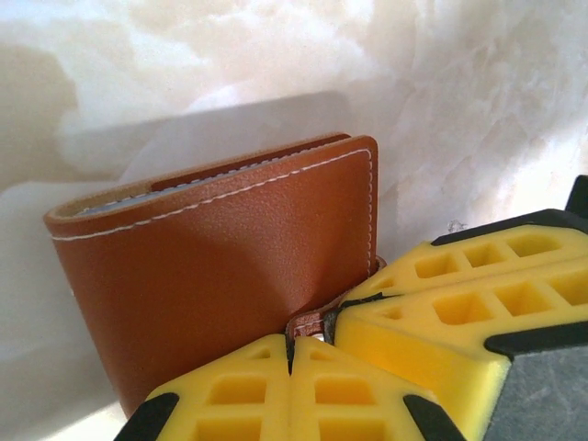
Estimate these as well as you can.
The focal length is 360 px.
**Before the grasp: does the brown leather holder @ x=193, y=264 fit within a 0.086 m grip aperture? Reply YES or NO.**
YES

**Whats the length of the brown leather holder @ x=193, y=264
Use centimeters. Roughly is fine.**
7 cm

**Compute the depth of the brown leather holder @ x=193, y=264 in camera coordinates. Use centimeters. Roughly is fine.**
7 cm

